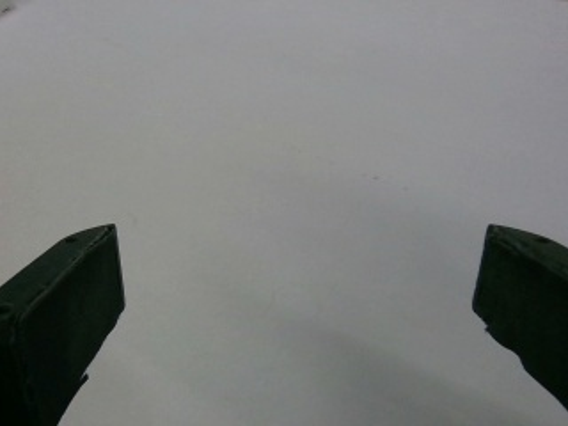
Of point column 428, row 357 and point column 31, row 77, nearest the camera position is point column 428, row 357.
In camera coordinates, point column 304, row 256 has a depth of 16.5 cm.
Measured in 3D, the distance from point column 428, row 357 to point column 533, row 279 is 7.2 cm.
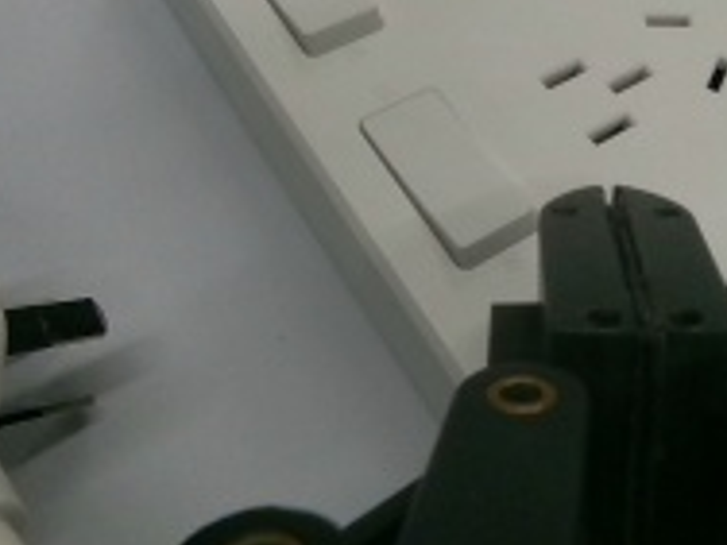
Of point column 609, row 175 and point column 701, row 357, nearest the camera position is point column 701, row 357.
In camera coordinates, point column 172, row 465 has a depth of 13.3 cm.
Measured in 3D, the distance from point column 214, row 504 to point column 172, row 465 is 0.9 cm.
